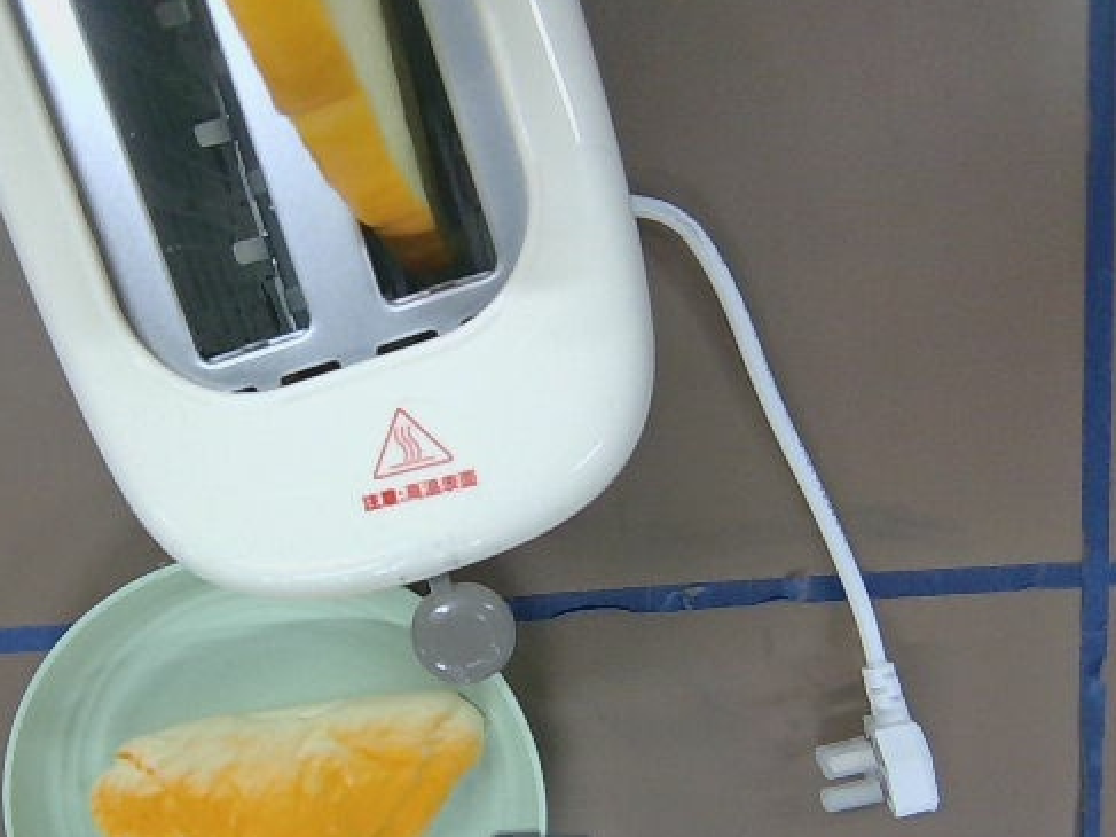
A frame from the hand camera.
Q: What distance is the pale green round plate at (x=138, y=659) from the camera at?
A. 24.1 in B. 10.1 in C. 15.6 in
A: C
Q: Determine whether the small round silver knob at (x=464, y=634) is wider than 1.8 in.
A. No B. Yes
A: A
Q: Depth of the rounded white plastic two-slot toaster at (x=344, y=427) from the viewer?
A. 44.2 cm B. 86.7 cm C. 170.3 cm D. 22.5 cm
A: D
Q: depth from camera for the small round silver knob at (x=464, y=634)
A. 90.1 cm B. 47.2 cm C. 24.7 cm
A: C
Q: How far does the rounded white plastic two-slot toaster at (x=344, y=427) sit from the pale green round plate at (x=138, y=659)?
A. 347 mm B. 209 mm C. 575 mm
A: B
